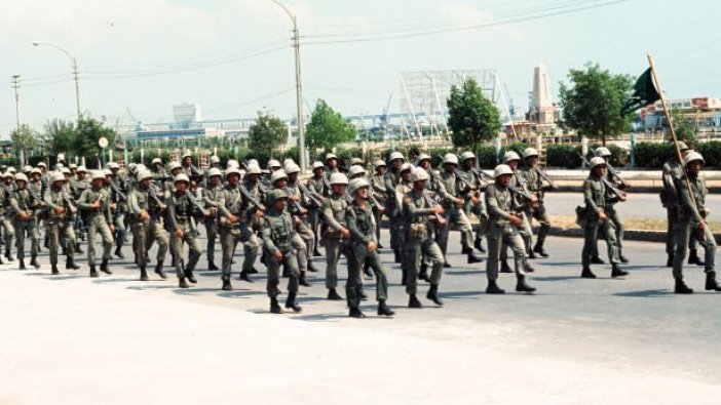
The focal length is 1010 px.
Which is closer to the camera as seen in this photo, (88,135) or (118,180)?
(118,180)

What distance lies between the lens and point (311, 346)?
10.2 meters

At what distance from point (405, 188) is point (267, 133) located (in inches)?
2122

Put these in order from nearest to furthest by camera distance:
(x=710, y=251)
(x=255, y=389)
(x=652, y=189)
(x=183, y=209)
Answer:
(x=255, y=389) < (x=710, y=251) < (x=183, y=209) < (x=652, y=189)

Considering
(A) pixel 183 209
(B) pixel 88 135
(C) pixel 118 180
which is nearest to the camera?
(A) pixel 183 209

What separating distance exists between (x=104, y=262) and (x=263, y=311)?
6.04 m

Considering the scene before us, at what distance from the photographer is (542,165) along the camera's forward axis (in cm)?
4994

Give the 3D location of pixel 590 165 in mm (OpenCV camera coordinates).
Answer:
(3484, -561, 15398)

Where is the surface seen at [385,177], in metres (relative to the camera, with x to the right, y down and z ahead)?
(0.45, -0.45, 18.33)

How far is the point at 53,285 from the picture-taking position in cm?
1669

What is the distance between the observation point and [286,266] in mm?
13438

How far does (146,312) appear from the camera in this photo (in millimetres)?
13133

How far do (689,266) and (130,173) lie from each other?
1054 cm

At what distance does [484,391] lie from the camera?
7977mm

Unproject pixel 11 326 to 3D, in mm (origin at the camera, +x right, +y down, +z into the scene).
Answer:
(-4213, 1501, 12258)

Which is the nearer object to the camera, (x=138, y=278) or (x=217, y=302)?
(x=217, y=302)

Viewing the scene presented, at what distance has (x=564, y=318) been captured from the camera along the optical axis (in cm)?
1176

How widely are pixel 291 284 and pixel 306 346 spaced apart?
278 centimetres

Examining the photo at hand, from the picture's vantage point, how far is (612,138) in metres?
65.1

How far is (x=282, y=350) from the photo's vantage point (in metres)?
10.0

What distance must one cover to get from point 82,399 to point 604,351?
4.87m

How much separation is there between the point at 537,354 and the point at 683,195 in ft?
15.3

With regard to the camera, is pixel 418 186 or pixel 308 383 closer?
pixel 308 383
